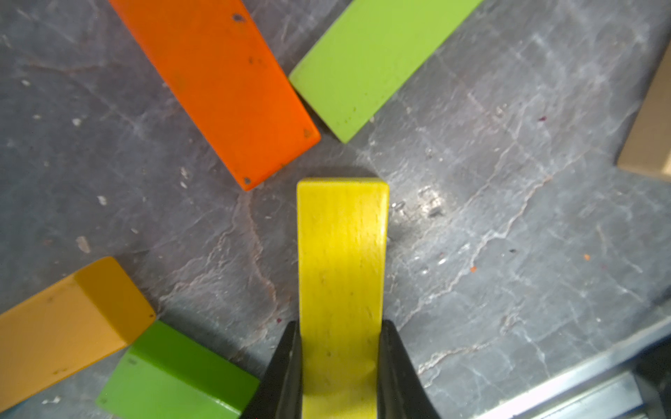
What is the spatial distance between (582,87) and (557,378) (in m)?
0.12

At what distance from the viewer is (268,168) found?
68 millimetres

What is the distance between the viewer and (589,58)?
78mm

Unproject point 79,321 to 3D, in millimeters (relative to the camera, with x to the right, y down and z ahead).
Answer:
(-84, 36, 76)

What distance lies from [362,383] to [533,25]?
0.13 m

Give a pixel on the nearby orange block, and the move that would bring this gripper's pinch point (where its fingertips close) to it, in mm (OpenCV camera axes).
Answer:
(217, 82), offset (-33, -81, -32)

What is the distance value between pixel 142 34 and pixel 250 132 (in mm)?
35

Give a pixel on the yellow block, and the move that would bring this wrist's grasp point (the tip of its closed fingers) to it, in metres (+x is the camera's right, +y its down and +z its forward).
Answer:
(341, 247), offset (0.001, -0.037, -0.019)

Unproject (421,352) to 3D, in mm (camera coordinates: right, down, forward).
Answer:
(36, 61, 101)

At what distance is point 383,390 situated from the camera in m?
0.08

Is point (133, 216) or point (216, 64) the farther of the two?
point (133, 216)

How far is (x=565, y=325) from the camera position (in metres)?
0.10

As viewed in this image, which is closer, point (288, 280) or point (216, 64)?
point (216, 64)

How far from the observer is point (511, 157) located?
8.3 centimetres

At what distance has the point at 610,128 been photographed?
8.2cm

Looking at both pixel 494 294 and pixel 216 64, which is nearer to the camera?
pixel 216 64

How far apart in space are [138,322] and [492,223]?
5.33 inches

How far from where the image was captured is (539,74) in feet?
0.26

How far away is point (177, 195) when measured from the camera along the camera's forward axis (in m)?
0.08
